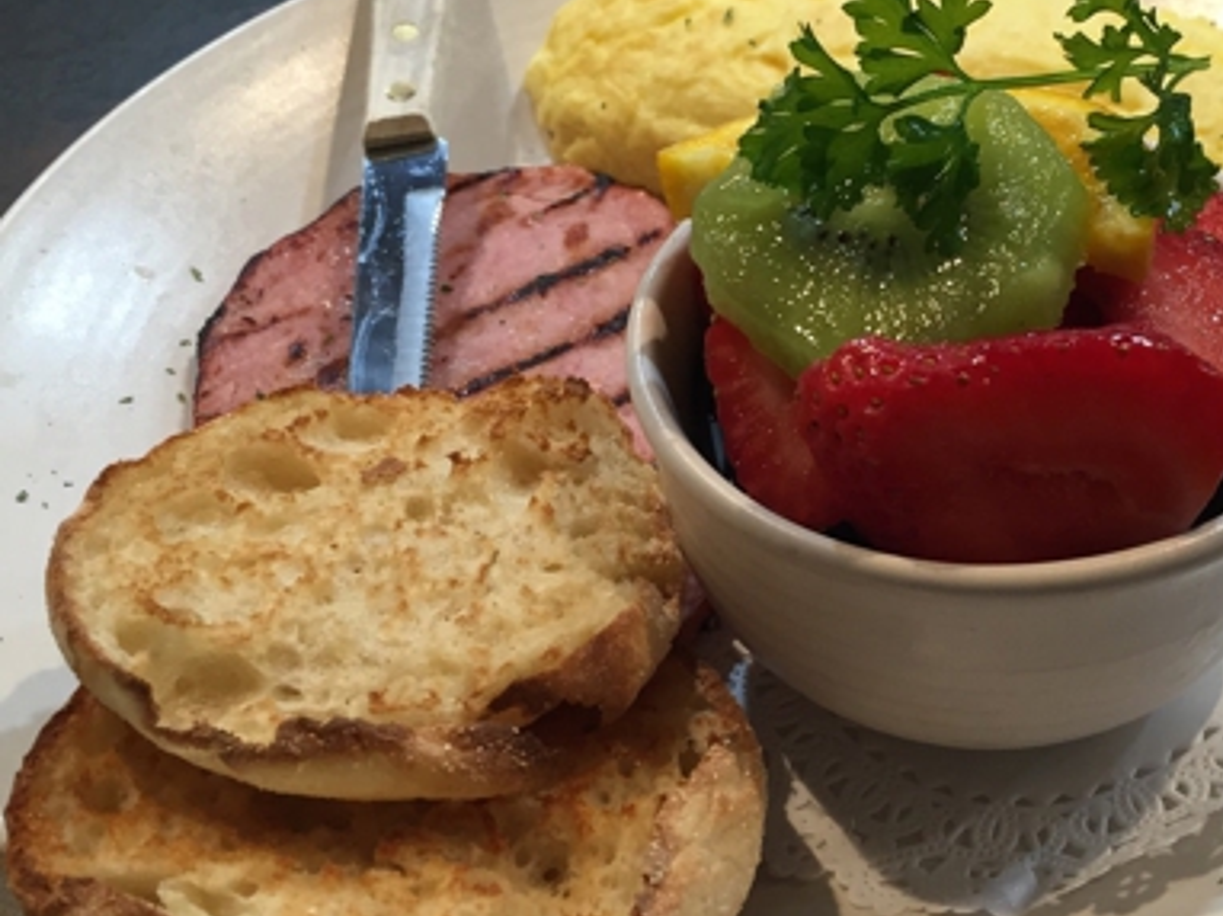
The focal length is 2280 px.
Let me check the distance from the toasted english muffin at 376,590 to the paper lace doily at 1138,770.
roughly 11.7 centimetres

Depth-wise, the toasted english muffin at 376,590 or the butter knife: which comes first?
the toasted english muffin

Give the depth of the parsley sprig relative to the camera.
roughly 32.2 centimetres

